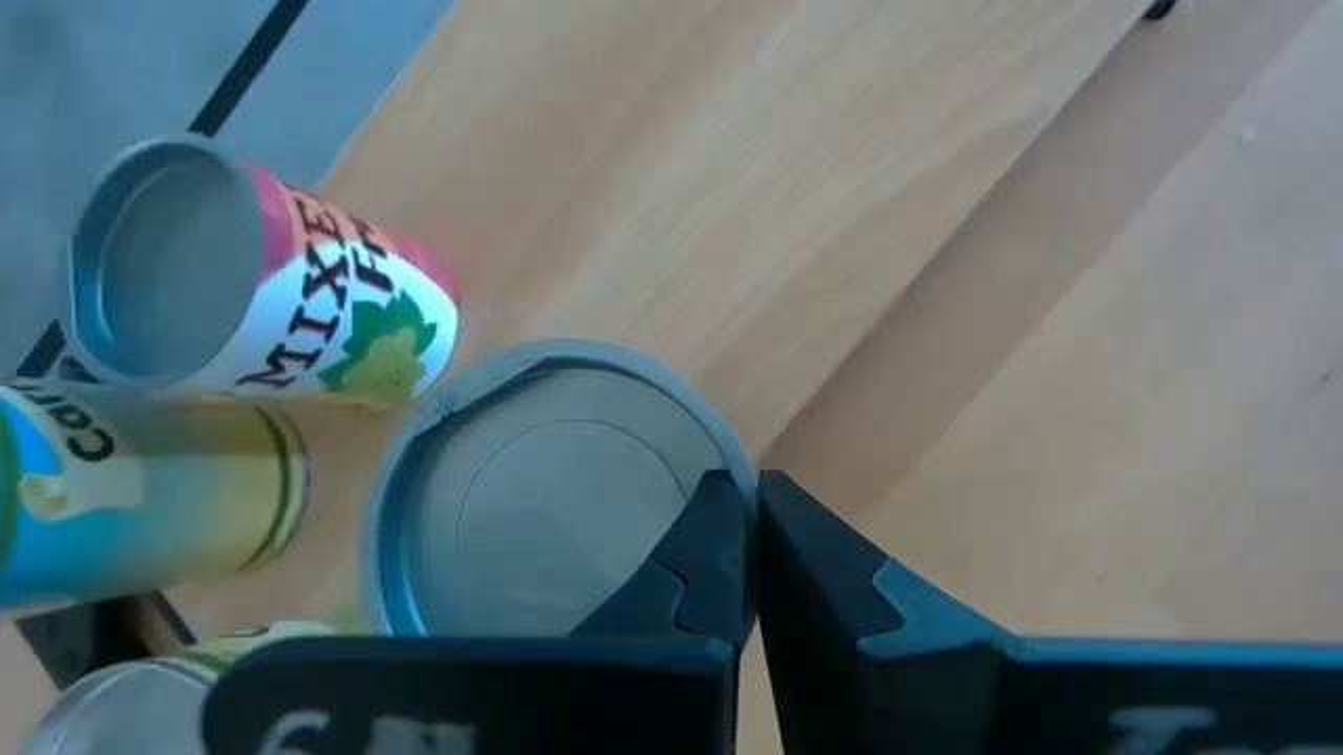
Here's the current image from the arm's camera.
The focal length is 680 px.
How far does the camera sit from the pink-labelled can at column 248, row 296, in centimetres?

It's about 16.4 cm away.

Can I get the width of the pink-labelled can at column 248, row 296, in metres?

About 0.060 m.

